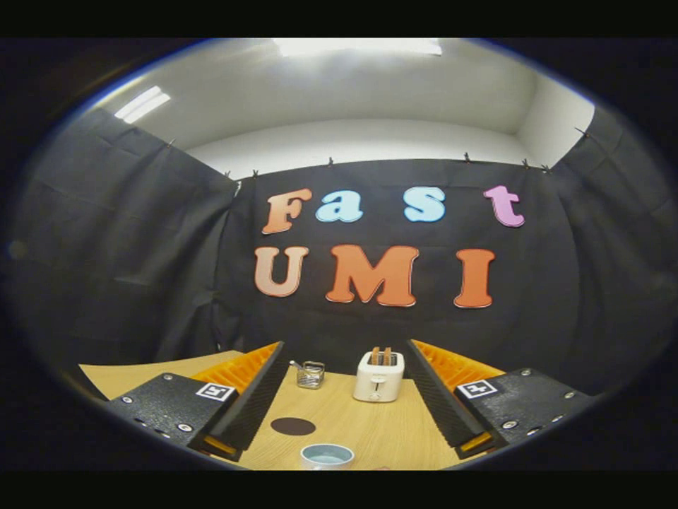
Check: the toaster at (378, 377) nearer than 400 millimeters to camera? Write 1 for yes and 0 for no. 0
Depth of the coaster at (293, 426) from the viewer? 402 millimeters.
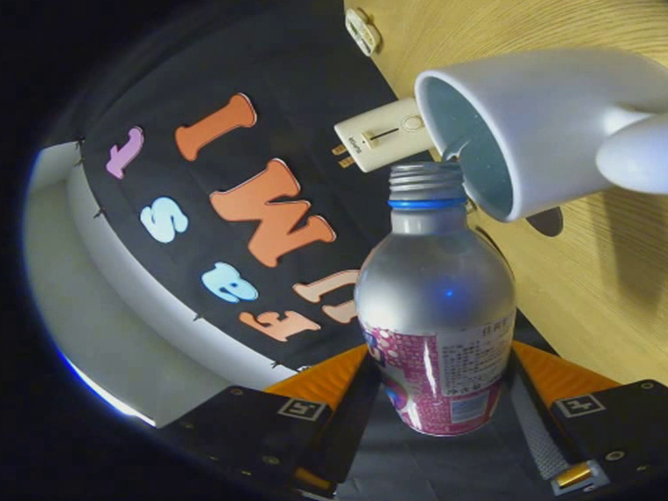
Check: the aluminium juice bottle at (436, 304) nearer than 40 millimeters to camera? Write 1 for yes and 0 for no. 0
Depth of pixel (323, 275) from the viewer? 1144 millimeters.
